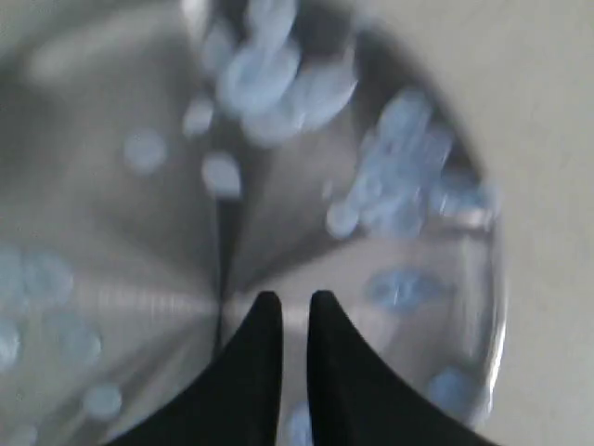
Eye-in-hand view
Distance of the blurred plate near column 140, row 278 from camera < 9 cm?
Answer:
no
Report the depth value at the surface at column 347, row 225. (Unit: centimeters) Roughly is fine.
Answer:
16 cm
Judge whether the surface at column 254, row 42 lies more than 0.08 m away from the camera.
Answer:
yes
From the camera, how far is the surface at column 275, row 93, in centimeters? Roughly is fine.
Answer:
15 cm
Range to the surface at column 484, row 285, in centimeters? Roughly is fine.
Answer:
16 cm
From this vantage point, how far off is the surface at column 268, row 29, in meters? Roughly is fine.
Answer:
0.14 m
